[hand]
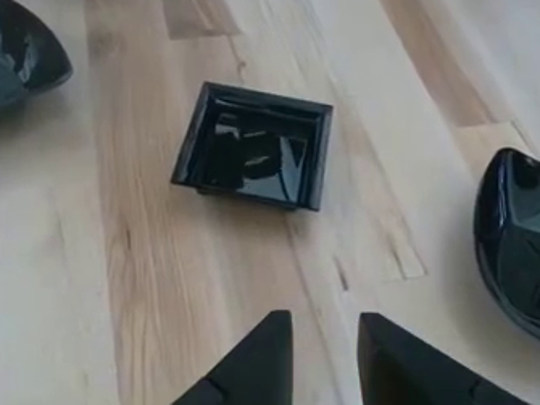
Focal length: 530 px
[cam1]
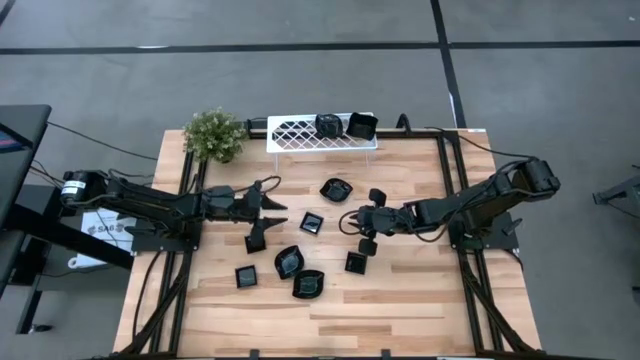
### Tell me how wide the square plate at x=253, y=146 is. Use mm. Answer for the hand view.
63

